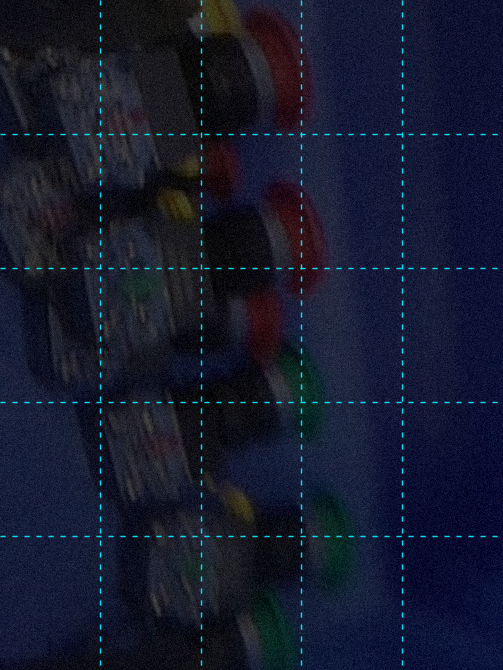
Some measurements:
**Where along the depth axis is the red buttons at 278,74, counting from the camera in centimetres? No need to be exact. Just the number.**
37

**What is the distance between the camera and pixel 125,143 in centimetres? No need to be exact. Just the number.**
35

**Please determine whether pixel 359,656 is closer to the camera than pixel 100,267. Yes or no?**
No.

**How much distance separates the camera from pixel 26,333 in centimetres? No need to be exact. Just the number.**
40

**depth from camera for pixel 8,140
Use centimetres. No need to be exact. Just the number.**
38

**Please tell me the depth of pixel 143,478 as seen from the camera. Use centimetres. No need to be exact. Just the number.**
41

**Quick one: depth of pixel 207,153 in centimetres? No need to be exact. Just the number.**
38

